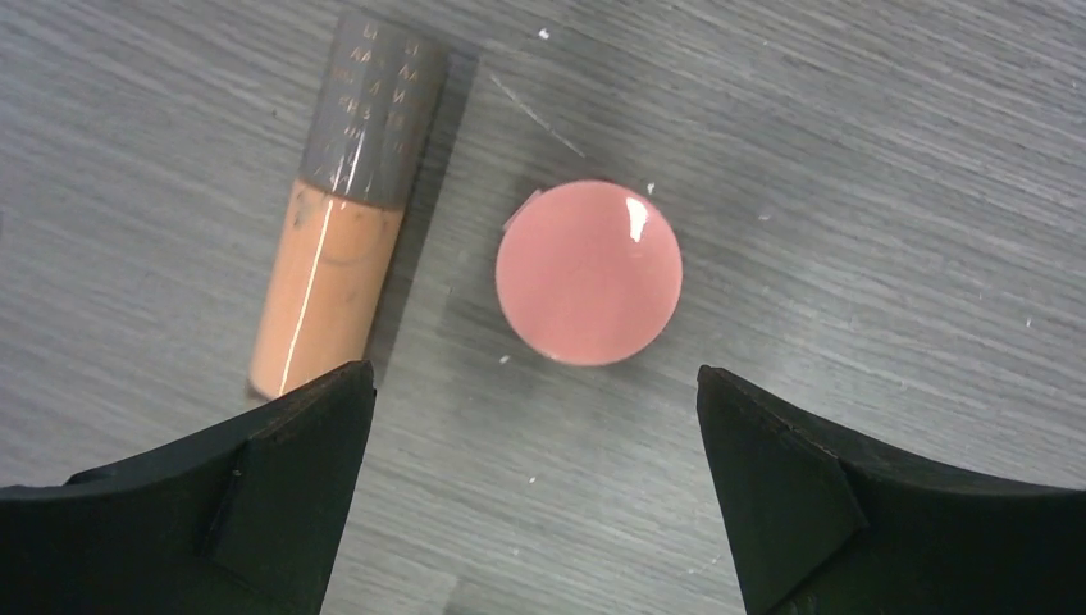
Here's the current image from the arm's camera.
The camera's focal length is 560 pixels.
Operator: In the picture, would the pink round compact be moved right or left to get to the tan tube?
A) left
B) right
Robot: A) left
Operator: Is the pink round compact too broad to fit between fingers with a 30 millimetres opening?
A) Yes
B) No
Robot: A) Yes
